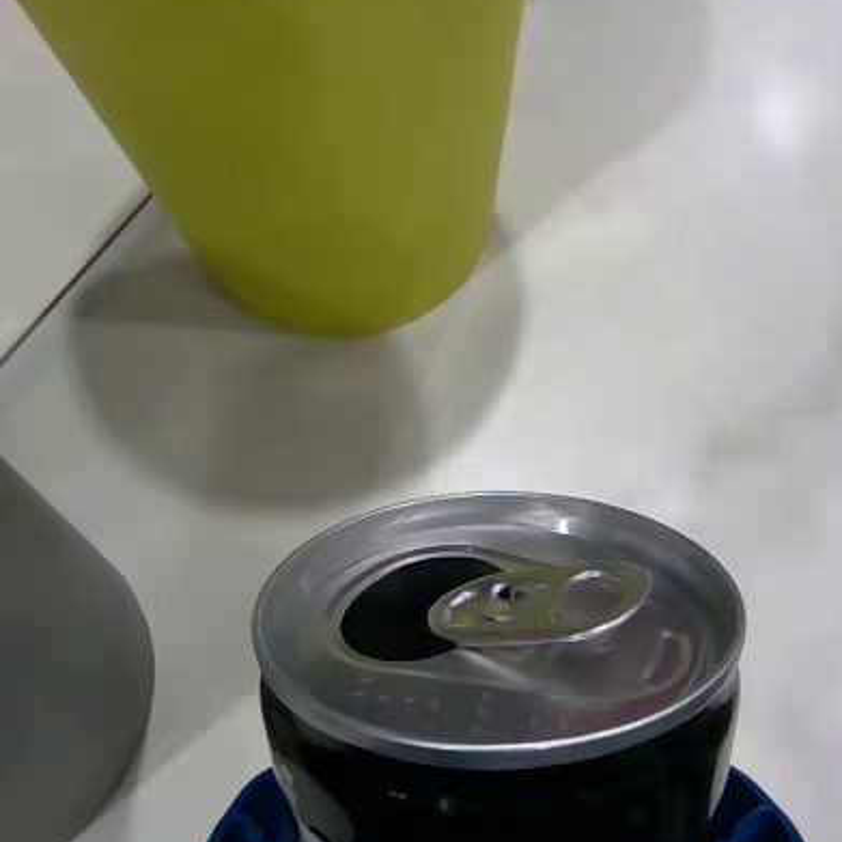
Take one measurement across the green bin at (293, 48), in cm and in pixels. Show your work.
Real size ≈ 16.0 cm
Edge pixels: (63, 67), (513, 67)
Size in pixels = 513 − 63 = 450 px
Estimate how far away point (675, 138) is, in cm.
47.7
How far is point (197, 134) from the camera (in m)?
0.286
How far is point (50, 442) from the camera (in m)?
0.401
